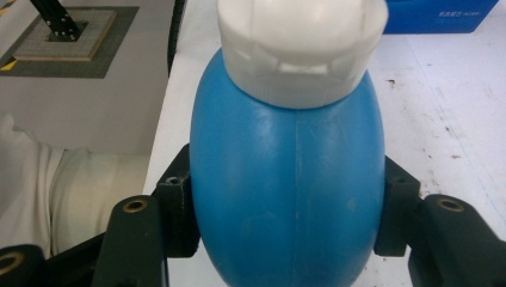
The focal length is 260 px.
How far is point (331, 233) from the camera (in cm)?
6.7
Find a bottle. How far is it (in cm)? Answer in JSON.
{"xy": [287, 146], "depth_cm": 6.4}
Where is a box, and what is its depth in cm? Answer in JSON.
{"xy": [419, 16], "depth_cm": 31.7}
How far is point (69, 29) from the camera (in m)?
1.435
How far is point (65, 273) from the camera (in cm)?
6.2
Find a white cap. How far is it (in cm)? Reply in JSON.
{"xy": [300, 44], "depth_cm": 5.2}
